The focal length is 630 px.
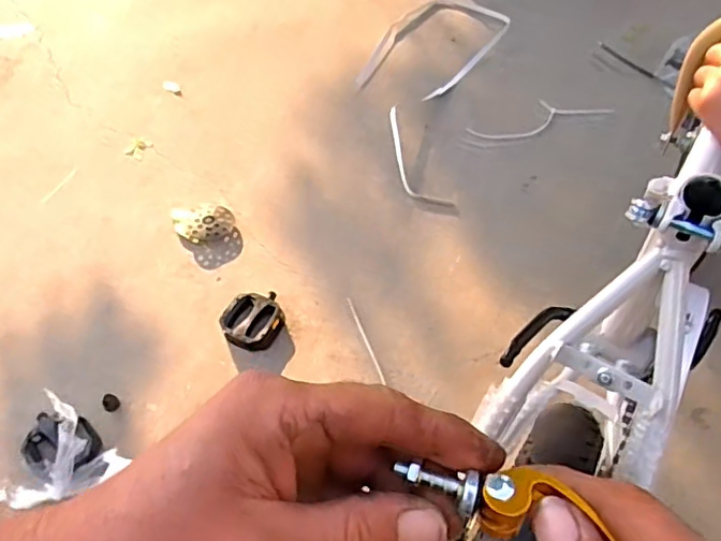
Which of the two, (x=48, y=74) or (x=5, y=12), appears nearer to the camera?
(x=48, y=74)

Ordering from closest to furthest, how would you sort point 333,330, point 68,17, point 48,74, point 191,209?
1. point 333,330
2. point 191,209
3. point 48,74
4. point 68,17

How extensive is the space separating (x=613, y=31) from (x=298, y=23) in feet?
2.098

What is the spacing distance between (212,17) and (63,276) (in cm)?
71.9

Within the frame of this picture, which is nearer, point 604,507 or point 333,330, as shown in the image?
point 604,507

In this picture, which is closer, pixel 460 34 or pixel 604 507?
pixel 604 507

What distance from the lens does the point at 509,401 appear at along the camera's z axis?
17.64 inches

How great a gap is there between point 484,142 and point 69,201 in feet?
2.240

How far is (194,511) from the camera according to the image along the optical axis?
0.189 m

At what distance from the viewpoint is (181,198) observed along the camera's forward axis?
986mm

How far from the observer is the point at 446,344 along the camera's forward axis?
2.690 feet

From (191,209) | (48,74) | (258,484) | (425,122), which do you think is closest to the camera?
(258,484)

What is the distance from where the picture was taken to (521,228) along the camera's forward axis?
3.116 feet

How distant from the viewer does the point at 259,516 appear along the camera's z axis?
19.2 centimetres

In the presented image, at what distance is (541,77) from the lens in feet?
3.856

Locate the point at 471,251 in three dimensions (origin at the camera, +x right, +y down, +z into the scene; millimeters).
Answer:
(162, -27, 923)

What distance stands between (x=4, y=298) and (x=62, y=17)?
77.8 centimetres

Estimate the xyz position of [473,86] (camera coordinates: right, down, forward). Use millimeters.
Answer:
(207, -336, 1162)

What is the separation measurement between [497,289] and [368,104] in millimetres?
445

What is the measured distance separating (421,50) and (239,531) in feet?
3.841

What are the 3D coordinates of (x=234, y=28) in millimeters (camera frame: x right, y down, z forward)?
(-259, -497, 1297)

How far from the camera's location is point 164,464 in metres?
0.197

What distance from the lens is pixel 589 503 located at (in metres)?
0.199
